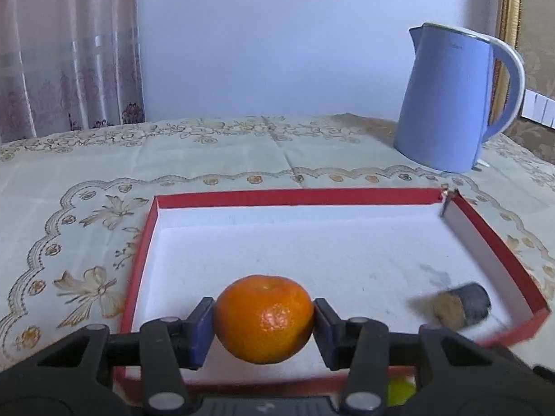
For the red tray versus the orange mandarin, the deeper object is the red tray.
From the viewpoint of this photo, the blue electric kettle is 16.9 in away.
A string stretched from the orange mandarin @ column 264, row 319 to the red tray @ column 293, row 197 would measure 8.1 in.
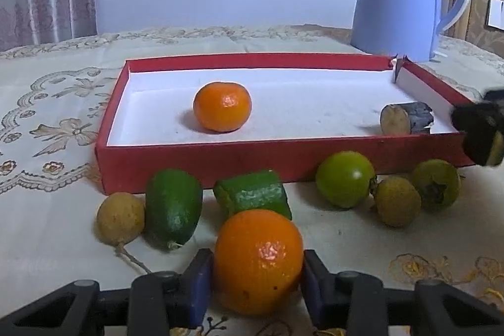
For the orange versus the red tray, the deeper object is the red tray.
A string stretched from the orange @ column 258, row 267 to the red tray @ column 250, row 157 would measure 4.0 in.
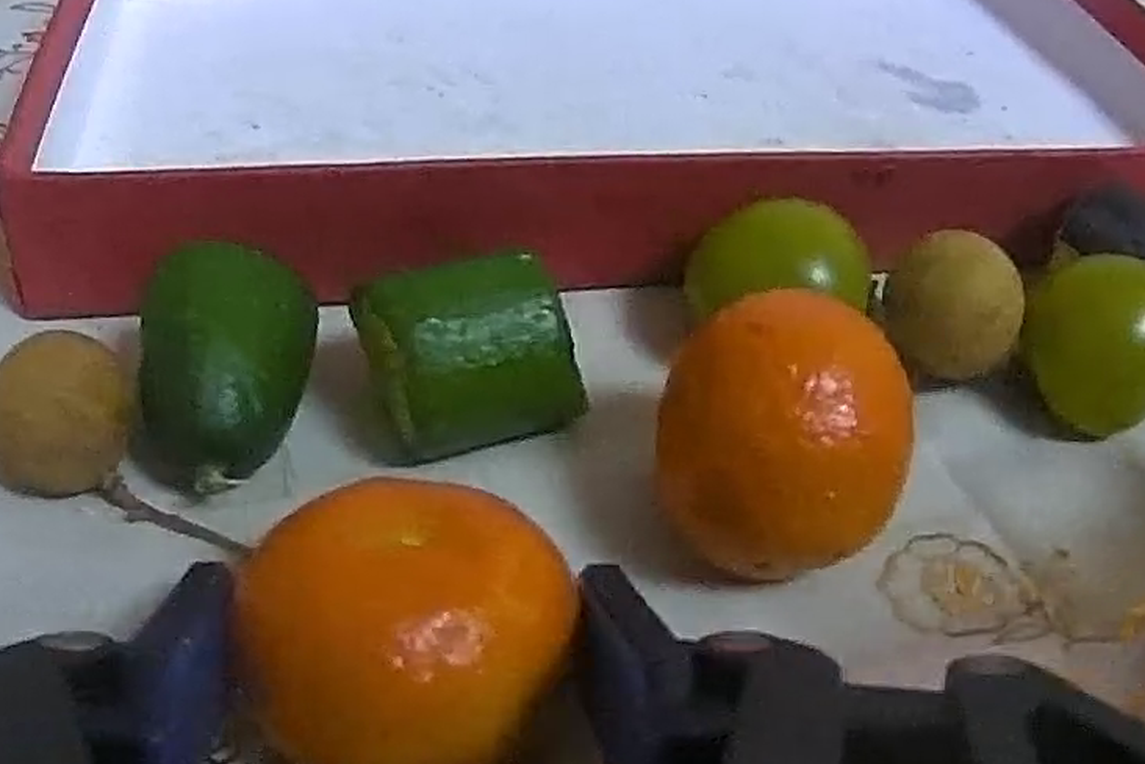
For the red tray versus the longan, the deeper object is the red tray.
A string stretched from the longan @ column 58, row 407 to the green avocado @ column 224, row 356 would measure 1.1 in.
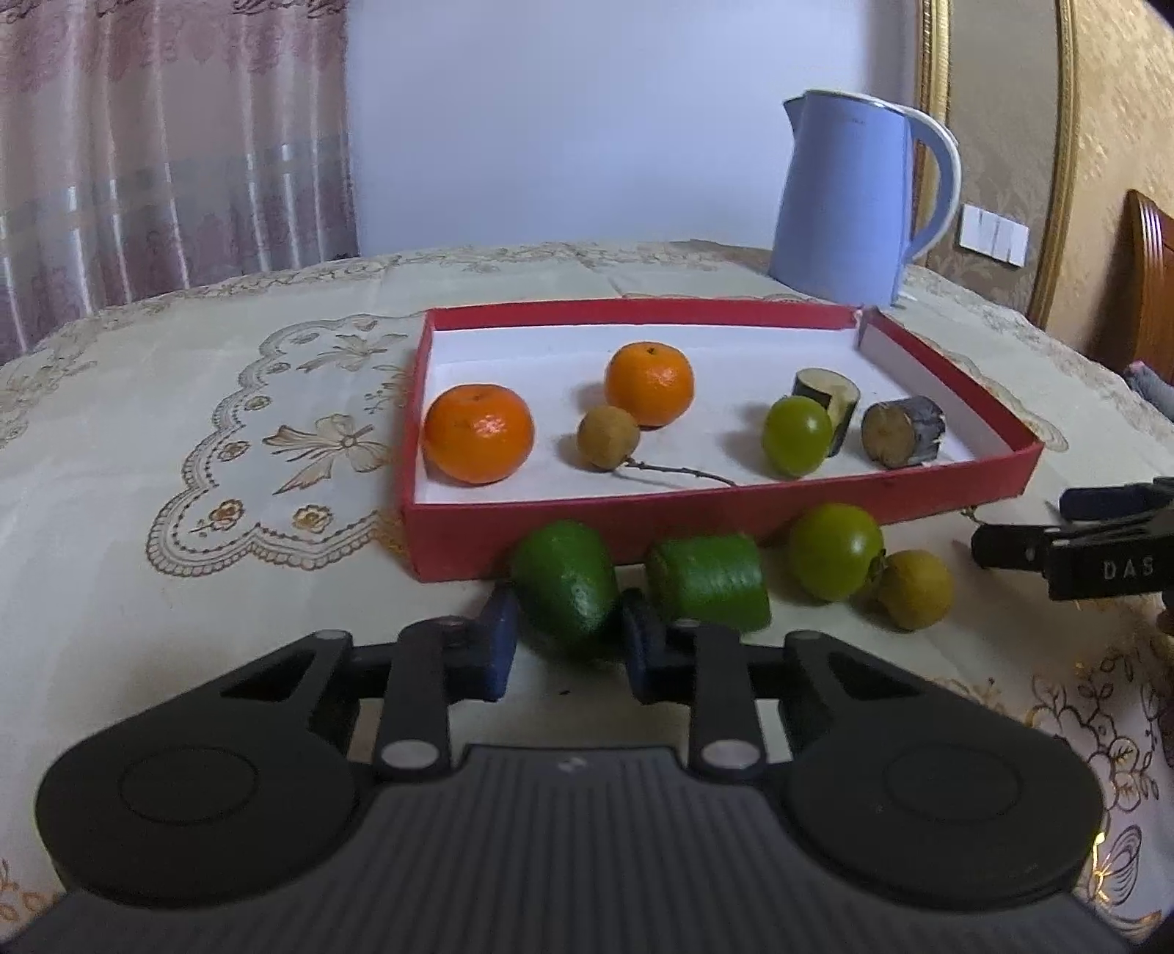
For the brown longan @ column 607, row 437 versus the yellow-brown longan @ column 914, row 589, the deeper object is the brown longan.
A string stretched from the green cut chunk @ column 712, row 584 to the brown longan @ column 607, row 437 would measure 3.8 in.
